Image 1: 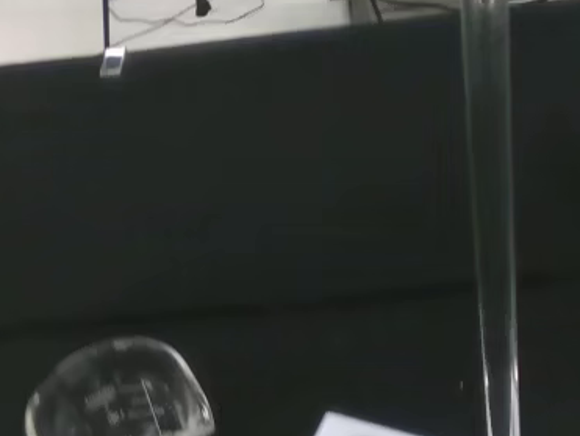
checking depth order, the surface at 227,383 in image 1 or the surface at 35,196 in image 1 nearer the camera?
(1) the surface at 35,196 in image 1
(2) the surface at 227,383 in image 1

(2) the surface at 227,383 in image 1

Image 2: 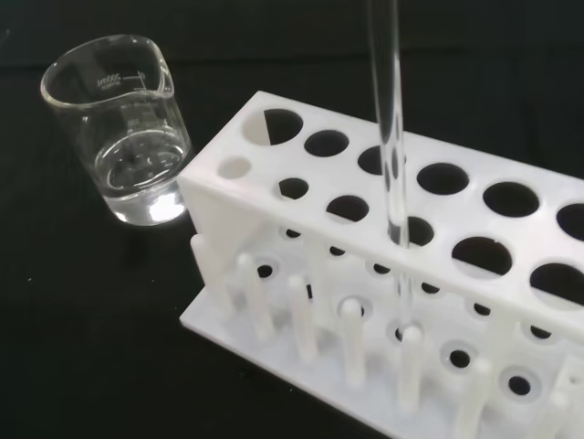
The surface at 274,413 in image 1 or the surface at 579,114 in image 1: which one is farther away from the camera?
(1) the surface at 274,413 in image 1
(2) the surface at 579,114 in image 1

(2) the surface at 579,114 in image 1

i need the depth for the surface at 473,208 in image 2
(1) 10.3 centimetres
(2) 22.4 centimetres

(2) 22.4 centimetres

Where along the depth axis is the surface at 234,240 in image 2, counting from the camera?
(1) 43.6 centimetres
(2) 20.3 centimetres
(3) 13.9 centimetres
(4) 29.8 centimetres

(4) 29.8 centimetres

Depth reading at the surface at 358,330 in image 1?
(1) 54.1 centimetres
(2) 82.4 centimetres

(1) 54.1 centimetres

